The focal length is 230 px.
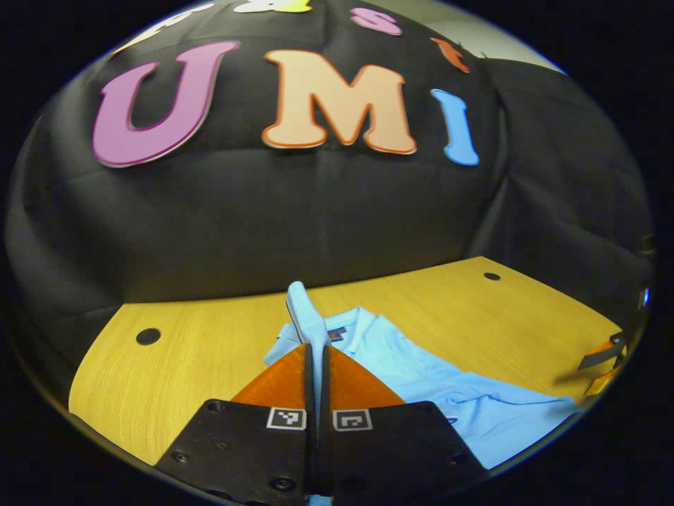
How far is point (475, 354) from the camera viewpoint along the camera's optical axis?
0.250 metres

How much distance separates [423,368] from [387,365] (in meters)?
0.049

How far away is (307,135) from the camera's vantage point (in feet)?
1.151

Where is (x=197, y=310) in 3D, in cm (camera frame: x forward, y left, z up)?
(35.2, 26.1, -12.4)

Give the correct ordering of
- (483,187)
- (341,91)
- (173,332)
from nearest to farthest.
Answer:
(173,332), (341,91), (483,187)

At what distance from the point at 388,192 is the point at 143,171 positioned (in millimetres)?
487

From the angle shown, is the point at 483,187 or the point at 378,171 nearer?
the point at 378,171

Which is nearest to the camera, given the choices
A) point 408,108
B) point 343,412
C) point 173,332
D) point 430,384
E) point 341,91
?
point 343,412

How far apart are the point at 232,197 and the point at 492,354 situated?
1.671 ft

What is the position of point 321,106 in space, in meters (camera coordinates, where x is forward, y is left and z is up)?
(0.338, 0.022, 0.313)

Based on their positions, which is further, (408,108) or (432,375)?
(408,108)

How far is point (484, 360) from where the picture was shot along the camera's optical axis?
234 millimetres

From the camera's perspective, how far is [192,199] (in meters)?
0.319

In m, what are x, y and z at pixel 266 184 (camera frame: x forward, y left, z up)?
(0.360, 0.121, 0.136)

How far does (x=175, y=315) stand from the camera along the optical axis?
32.8cm

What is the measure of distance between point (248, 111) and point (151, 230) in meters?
0.298

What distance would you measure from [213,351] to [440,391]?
30.9cm

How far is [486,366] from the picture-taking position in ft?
0.724

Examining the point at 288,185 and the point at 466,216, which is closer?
the point at 288,185

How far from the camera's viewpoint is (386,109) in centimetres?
38.0

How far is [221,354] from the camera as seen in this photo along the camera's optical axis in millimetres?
257

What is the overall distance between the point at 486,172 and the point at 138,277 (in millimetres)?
946

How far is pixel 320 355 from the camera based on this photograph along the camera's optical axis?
0.127m
